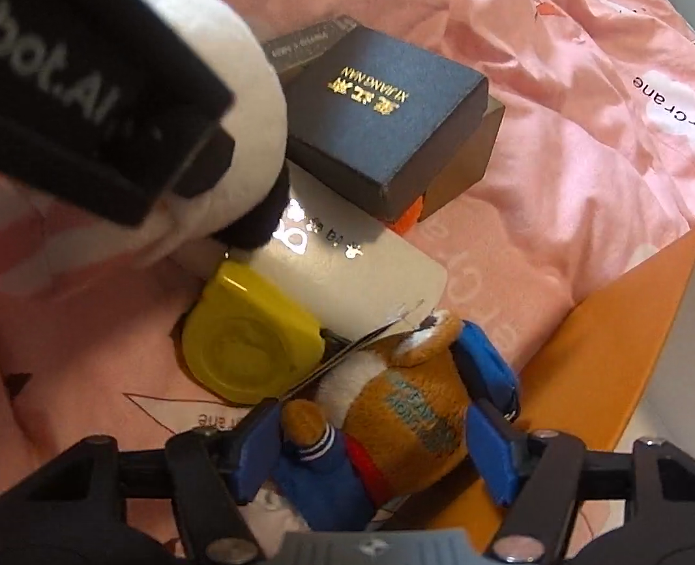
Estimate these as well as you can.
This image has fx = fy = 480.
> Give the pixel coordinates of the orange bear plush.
(405, 409)
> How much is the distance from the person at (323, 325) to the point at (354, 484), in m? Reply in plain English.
No person in view, so I can't say.
